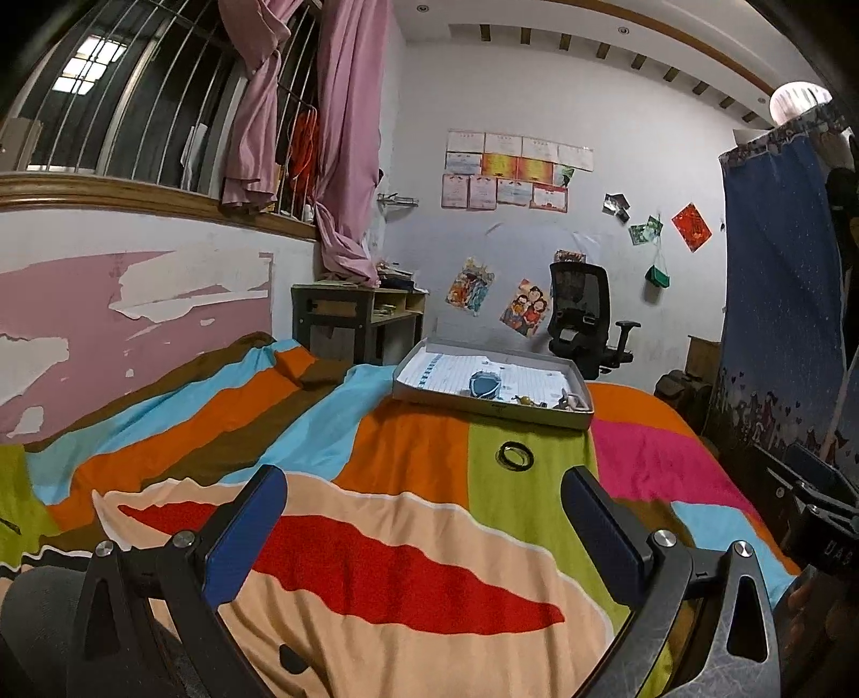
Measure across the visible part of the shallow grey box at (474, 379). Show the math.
Physical span ≈ 36.4 cm
Opposite edges: (397, 367), (590, 397)
Span in the image = √((590 - 397)² + (397 - 367)²) = 195 px
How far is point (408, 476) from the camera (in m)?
0.420
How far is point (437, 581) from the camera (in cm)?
26.7
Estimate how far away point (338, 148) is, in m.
1.342
